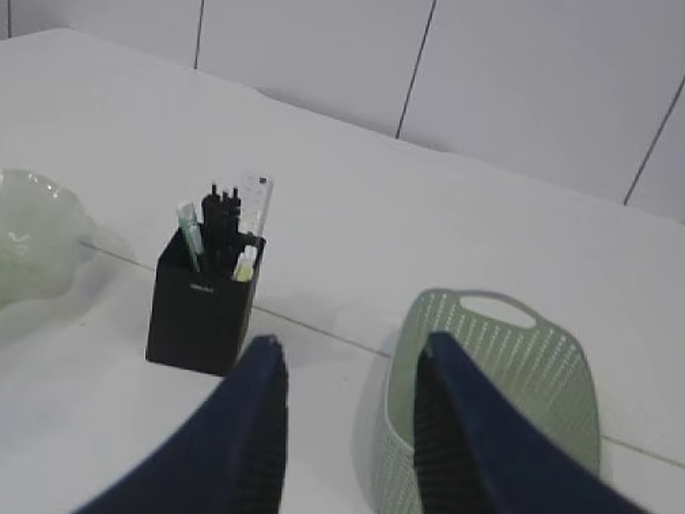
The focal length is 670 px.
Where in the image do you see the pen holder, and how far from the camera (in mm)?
(200, 310), 546 mm

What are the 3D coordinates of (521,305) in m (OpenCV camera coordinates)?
(0.160, 0.043, 0.598)

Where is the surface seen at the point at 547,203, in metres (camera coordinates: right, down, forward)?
(0.318, -0.084, 1.031)

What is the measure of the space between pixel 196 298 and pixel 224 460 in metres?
0.471

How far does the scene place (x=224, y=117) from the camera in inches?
42.19

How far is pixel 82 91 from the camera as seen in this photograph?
1043mm

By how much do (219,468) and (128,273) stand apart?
0.630m

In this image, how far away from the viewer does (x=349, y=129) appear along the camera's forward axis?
1.134m

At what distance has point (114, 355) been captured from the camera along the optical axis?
0.577m

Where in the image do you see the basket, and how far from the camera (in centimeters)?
[526, 378], 60.8 centimeters

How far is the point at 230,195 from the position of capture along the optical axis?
0.580 metres

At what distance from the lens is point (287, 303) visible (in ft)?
2.252

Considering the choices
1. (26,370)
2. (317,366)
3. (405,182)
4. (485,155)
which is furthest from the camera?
(485,155)

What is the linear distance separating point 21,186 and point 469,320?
1.542 feet

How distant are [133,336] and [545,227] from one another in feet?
1.995

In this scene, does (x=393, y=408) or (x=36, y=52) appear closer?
(x=393, y=408)

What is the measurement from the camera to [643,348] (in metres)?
0.746

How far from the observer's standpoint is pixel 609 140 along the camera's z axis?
1.034m

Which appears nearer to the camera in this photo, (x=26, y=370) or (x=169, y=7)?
(x=26, y=370)
